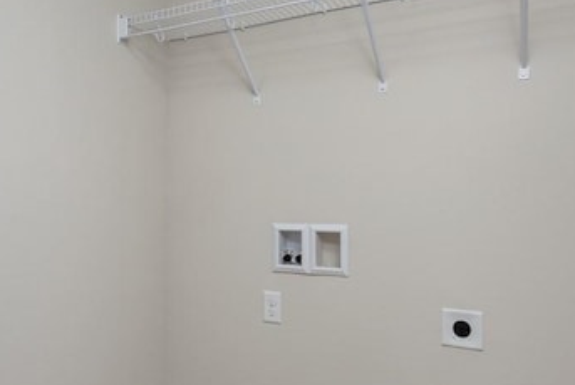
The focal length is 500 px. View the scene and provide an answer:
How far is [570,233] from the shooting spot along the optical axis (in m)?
1.61

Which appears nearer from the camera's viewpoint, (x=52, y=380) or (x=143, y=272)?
(x=52, y=380)

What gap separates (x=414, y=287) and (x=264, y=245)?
590 mm

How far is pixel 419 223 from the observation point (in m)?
1.77

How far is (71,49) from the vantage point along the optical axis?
1728 millimetres

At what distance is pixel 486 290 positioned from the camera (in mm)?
1686

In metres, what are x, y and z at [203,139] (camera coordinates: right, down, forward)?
(-0.37, -0.22, 2.14)

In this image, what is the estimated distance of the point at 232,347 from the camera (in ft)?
6.66

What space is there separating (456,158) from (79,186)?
4.27 feet

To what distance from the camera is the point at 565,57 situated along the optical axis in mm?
1646

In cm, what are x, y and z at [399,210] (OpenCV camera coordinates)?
(38, 7, 180)

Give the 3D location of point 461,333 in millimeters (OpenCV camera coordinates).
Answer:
(566, 473, 1703)

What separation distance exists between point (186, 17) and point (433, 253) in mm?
1404

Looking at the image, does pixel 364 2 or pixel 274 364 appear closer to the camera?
pixel 364 2

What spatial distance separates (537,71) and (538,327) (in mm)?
787

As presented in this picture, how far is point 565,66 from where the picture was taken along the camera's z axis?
64.7 inches

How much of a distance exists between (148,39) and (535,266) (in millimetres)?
1692

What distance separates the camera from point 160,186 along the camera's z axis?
217 cm

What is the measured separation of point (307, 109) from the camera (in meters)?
1.95

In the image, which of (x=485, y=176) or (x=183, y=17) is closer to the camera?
(x=485, y=176)

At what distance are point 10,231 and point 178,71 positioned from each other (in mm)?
1066
